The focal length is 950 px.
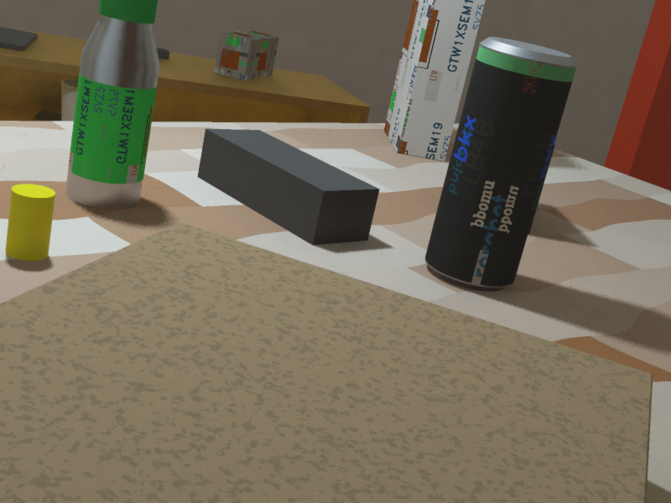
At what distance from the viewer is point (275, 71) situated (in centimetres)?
191.6

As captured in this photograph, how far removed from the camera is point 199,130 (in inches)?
29.49

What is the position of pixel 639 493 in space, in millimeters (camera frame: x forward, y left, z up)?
(270, -87, -69)

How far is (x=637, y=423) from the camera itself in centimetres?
31.3

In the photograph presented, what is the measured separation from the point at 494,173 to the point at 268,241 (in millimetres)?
131

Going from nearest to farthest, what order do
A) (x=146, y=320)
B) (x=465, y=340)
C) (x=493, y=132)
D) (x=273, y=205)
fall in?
(x=146, y=320), (x=465, y=340), (x=493, y=132), (x=273, y=205)

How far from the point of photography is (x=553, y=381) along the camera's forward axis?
332mm

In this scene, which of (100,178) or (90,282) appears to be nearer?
(90,282)

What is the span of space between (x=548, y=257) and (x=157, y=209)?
0.255 meters

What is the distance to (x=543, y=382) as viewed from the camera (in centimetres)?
32.9

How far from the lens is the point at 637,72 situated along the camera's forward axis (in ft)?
5.440

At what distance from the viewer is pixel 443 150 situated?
2.703 ft

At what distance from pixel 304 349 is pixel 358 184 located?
0.856 ft

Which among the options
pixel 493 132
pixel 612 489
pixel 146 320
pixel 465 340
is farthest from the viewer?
pixel 493 132

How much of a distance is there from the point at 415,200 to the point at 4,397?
0.466 metres

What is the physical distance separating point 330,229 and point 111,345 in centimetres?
27.2

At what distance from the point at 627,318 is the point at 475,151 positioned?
13.3cm

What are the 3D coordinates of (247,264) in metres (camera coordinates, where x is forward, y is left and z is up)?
(0.377, 0.035, -0.005)

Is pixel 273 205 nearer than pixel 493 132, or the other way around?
pixel 493 132

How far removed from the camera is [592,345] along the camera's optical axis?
1.596ft

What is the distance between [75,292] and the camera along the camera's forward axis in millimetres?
319

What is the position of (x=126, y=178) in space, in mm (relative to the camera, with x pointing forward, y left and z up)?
(528, 117, 41)
